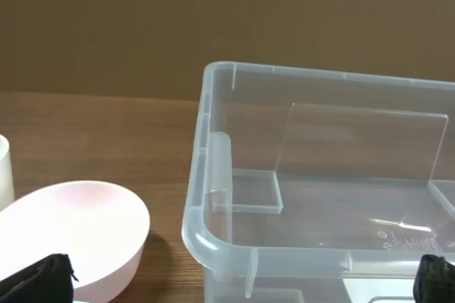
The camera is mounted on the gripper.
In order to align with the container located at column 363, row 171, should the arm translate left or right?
Right for the container located at column 363, row 171.
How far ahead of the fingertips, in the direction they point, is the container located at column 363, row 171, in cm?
The container located at column 363, row 171: 31.7 cm.
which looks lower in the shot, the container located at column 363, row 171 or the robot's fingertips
In the shot, the robot's fingertips appear lower than the container located at column 363, row 171.
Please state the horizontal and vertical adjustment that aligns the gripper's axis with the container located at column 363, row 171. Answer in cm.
It's 14.8 cm right and 15.5 cm down in the gripper's frame.
